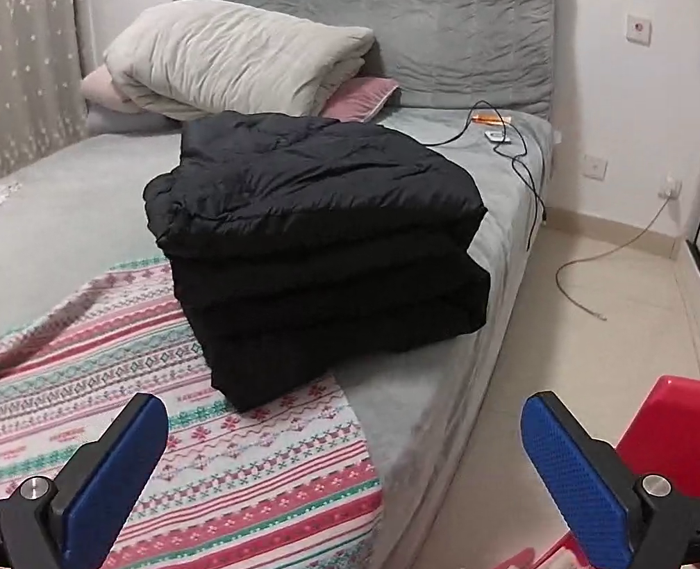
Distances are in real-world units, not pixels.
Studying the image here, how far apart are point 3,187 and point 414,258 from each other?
4.369 ft

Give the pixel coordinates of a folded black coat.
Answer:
(324,244)

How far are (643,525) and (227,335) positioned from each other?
34.7 centimetres

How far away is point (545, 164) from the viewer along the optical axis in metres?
1.15

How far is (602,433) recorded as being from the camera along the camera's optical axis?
79.4 cm

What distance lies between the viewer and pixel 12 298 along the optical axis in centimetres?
47.6

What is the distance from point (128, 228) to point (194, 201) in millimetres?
416

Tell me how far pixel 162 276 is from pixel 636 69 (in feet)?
5.35

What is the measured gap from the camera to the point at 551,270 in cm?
136.2

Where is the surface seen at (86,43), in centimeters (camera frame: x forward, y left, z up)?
(205.4, 167.7, 152.0)

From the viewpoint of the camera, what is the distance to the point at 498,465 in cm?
76.6

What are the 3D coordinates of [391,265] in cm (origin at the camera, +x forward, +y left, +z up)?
(39.0, -3.7, 1.7)

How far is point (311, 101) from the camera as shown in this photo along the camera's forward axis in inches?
45.95

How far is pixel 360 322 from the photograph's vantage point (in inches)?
16.06

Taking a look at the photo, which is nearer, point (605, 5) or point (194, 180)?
point (194, 180)

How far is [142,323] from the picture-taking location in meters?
0.46

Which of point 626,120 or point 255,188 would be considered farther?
point 626,120

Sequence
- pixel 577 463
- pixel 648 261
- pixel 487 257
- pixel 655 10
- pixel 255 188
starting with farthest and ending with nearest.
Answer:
pixel 648 261
pixel 655 10
pixel 487 257
pixel 255 188
pixel 577 463
